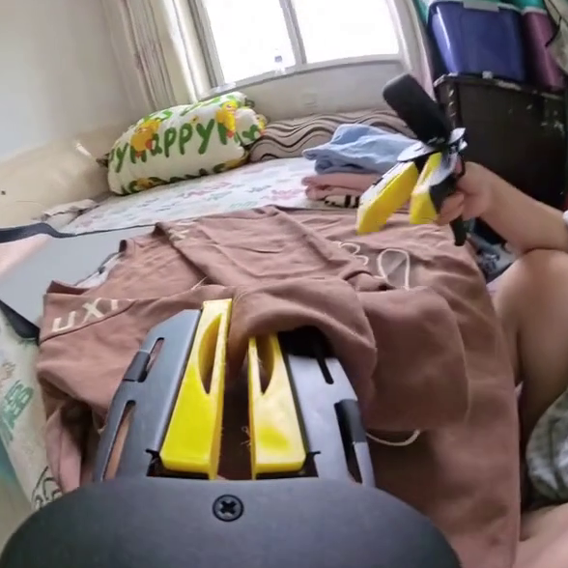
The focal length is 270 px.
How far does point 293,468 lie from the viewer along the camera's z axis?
6.0 centimetres

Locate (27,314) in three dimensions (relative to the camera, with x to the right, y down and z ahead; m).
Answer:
(-0.558, 0.063, 0.419)

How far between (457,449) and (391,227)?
1.248 feet

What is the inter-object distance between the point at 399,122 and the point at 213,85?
1587mm

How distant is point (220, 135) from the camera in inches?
55.12

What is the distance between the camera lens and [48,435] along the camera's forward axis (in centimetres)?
17.1

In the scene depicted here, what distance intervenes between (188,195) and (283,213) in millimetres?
662

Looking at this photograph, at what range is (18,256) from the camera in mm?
948

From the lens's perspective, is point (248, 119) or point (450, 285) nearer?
point (450, 285)

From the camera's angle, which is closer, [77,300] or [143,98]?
[77,300]

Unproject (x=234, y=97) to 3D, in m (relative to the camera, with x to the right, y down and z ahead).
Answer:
(-0.271, -1.203, 1.493)

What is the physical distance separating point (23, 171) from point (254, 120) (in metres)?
1.72

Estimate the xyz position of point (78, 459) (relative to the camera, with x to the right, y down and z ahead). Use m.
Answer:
(-0.176, 0.158, 0.163)

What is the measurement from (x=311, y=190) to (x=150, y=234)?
0.44 m

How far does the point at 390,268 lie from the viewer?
0.37 metres

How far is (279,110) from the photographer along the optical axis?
172.5 cm

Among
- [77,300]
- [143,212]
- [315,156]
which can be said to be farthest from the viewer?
[143,212]

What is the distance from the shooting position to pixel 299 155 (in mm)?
1501

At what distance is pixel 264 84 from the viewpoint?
1.66 metres

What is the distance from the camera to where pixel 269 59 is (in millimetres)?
1692

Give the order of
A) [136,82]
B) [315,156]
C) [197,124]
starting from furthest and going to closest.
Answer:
1. [136,82]
2. [197,124]
3. [315,156]

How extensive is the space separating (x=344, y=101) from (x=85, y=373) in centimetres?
196.3
